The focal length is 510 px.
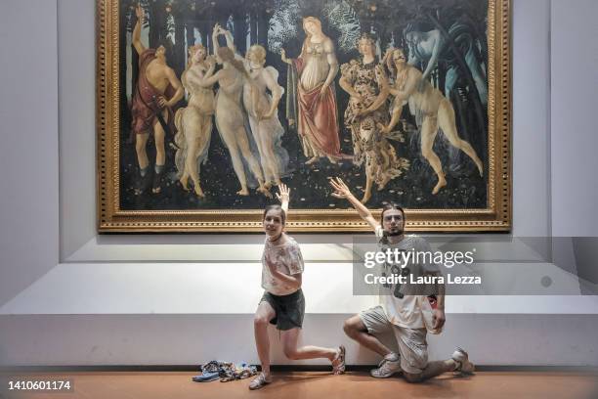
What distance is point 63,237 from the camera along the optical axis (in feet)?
18.4

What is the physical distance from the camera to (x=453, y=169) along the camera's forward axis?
5609mm

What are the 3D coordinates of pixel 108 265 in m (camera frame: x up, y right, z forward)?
(-0.71, -2.05, 5.53)

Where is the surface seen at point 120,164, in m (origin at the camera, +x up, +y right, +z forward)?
(0.38, -1.96, 5.63)

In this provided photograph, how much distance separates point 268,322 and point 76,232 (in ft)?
8.01

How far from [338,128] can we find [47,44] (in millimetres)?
3272

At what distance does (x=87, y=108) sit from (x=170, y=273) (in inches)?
80.0

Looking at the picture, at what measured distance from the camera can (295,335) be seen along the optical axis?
15.9 ft

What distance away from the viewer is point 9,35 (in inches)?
215

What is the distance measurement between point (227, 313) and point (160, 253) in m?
1.07

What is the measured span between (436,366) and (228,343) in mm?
2017

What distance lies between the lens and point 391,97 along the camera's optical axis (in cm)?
563

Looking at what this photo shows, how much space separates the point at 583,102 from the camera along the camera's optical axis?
5.43 meters

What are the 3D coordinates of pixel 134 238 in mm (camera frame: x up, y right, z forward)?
(-425, -1812, 5637)

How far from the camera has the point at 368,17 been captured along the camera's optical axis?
18.4ft

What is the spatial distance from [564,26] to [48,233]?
5.96m

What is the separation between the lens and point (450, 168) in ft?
18.4

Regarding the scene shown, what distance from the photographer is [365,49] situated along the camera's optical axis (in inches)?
221
